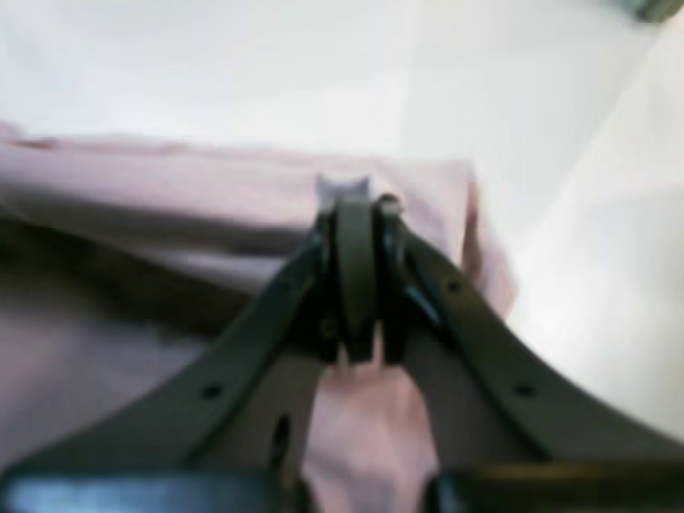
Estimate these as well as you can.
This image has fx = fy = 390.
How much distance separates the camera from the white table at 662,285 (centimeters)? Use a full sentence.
In this image, the depth of the white table at 662,285 is roughly 22.0 cm.
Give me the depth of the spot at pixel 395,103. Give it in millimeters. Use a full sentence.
In this image, the depth of the spot at pixel 395,103 is roughly 254 mm.
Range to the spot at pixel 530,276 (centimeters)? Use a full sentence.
The camera is separated from the spot at pixel 530,276 by 21.9 cm.
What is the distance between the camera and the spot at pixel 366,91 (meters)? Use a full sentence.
The spot at pixel 366,91 appears at a camera distance of 0.256 m.
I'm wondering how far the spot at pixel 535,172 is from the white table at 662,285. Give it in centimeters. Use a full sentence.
The estimated distance from the spot at pixel 535,172 to the white table at 662,285 is 10.2 cm.
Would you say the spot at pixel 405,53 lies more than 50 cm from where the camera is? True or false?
False.
